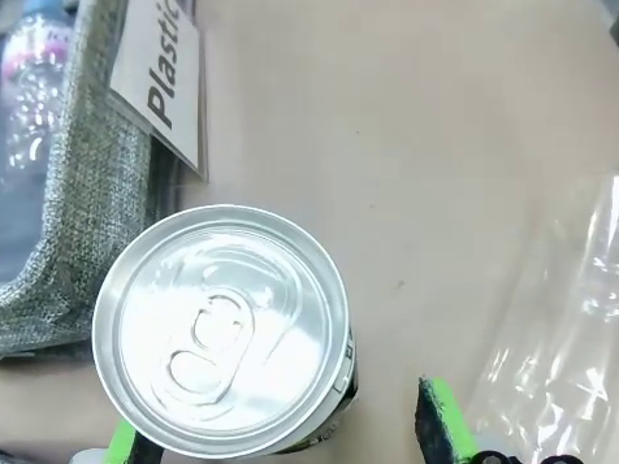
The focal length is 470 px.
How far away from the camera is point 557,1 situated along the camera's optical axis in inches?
11.92

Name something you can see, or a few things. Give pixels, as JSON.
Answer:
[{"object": "clear bottle", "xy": [588, 326]}]

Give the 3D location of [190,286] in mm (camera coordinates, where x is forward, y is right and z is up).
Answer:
(96, -25, -11)

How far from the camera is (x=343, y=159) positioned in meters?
0.252

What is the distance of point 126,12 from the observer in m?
0.199

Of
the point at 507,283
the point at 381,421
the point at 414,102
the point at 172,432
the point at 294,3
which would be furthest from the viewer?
the point at 294,3

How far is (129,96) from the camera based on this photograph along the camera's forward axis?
18.9 cm

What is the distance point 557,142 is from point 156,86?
0.736 ft

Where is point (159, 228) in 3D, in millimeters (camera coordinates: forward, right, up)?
(100, -33, 1)

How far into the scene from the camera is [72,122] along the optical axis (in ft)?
0.484

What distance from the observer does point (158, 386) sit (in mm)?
88

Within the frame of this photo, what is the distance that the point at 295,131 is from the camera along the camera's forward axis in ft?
0.855

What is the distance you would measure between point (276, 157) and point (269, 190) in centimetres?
2.0

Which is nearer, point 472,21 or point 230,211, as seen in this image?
point 230,211

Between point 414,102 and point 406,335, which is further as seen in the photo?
point 414,102

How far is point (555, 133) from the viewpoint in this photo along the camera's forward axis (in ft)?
0.837

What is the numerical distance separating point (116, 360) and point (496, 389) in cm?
17.7

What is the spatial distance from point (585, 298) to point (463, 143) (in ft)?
0.352
